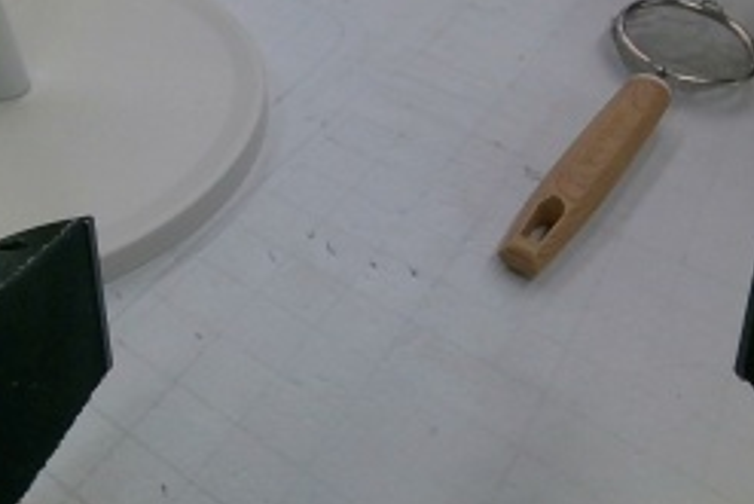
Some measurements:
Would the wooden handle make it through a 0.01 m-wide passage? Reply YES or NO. NO
